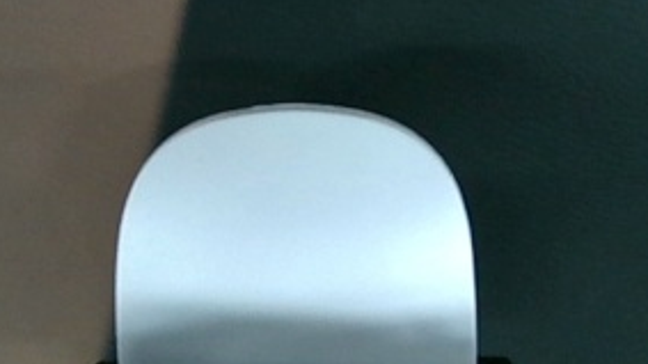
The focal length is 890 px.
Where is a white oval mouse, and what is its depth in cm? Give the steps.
Position in the image: (294, 285)
Endpoints: (117, 354), (475, 354)
Apparent span = 475 - 117 = 358 px
Physical span ~ 5.9 cm
Distance = focal length * physical span / apparent span = 890 * 5.9 / 358 = 14.7 cm
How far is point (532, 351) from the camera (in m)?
0.21
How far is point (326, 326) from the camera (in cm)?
14.6
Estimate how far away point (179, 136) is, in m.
0.14
